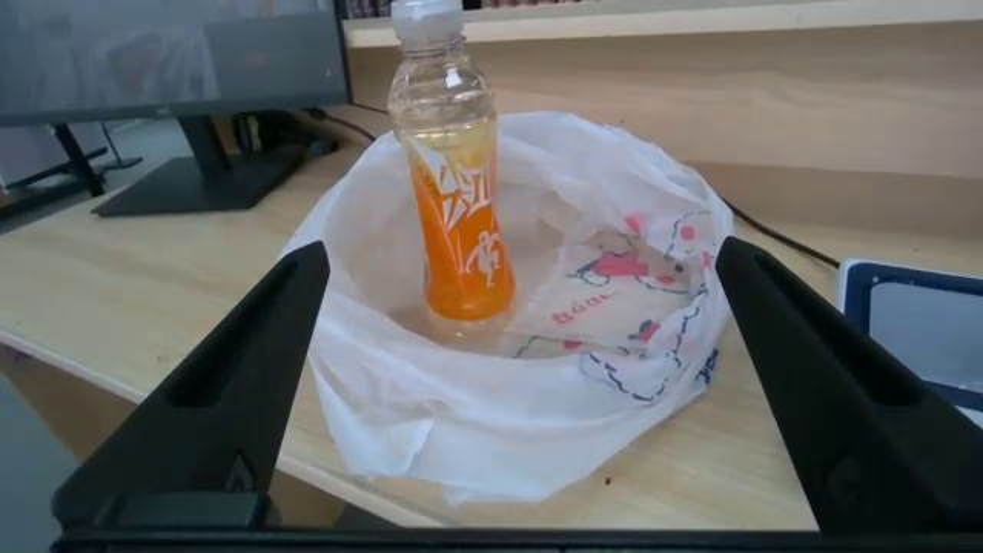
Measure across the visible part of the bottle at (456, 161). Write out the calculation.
Actual size ≈ 5.2 cm
Opposite edges: (413, 169), (494, 155)
Size in the image = sqrt((494 - 413)^2 + (169 - 155)^2) = 82 px
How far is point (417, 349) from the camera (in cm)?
29.9
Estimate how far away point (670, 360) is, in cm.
27.4
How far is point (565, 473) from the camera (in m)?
0.24
